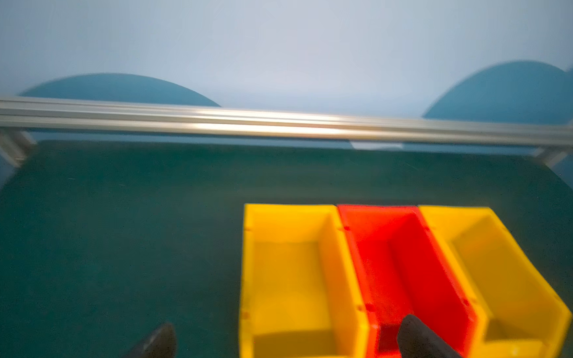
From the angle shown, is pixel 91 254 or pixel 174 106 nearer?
pixel 91 254

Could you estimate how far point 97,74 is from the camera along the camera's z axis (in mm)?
355

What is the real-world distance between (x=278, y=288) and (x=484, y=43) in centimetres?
51.4

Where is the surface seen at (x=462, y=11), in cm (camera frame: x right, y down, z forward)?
(27.2, -24.1, 37.2)

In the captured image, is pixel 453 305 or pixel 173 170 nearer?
pixel 453 305

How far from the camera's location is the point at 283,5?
0.336 m

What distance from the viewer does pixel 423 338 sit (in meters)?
0.073

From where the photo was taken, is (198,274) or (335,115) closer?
(198,274)

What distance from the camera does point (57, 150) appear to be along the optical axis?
1.249 feet

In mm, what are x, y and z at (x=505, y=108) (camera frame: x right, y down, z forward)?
(482, -143, 509)

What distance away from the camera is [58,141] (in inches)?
15.53

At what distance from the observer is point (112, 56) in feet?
1.127

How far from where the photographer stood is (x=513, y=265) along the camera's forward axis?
27.5 cm

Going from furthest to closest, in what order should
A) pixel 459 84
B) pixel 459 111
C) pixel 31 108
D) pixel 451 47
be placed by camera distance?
1. pixel 459 111
2. pixel 459 84
3. pixel 451 47
4. pixel 31 108

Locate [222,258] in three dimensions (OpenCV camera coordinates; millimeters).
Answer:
(-90, 105, 300)

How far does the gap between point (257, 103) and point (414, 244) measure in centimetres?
33.8

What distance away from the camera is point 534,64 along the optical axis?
1.469ft

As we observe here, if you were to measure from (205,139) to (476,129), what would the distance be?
55.5 cm

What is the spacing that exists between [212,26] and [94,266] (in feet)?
1.136

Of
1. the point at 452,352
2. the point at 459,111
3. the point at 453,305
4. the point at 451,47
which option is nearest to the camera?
the point at 452,352

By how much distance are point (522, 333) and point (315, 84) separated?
17.27 inches

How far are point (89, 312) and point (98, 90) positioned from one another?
1.035 ft

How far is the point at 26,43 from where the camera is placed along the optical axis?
1.051 ft
